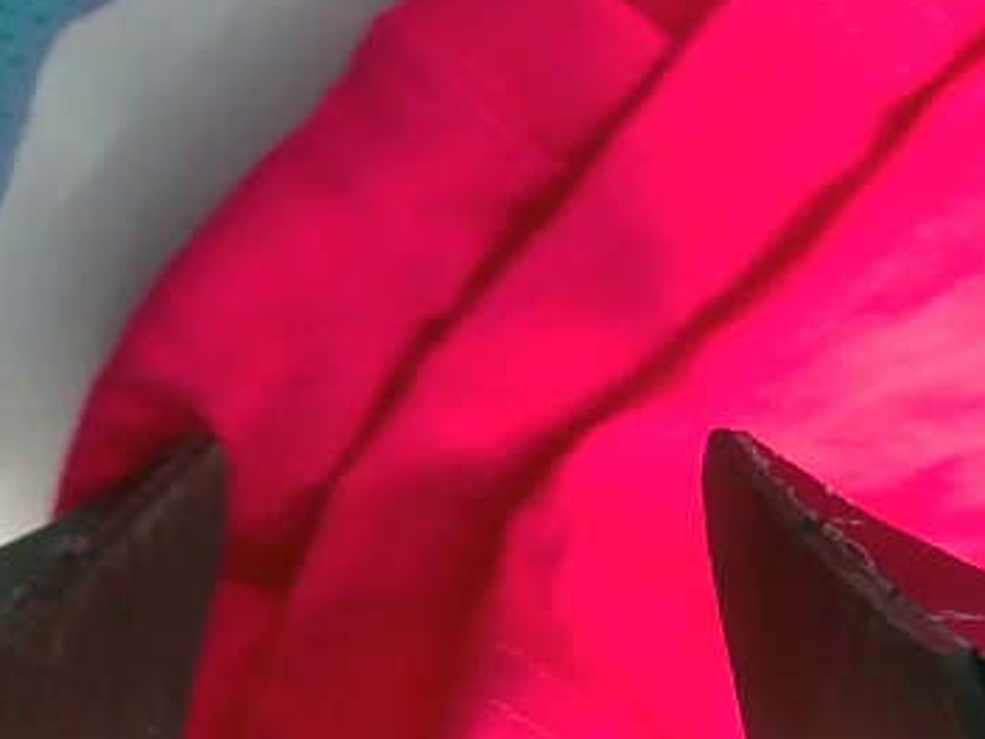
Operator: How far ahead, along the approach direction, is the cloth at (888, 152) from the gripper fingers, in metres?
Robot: 0.027
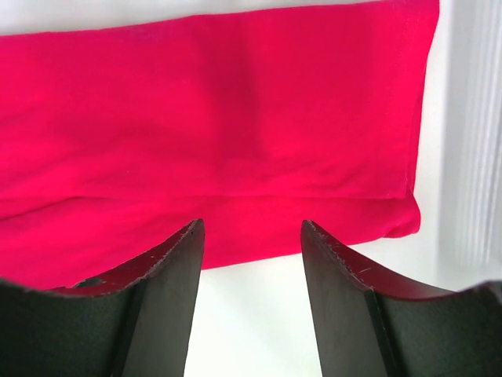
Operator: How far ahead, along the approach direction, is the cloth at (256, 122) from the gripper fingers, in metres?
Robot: 0.109
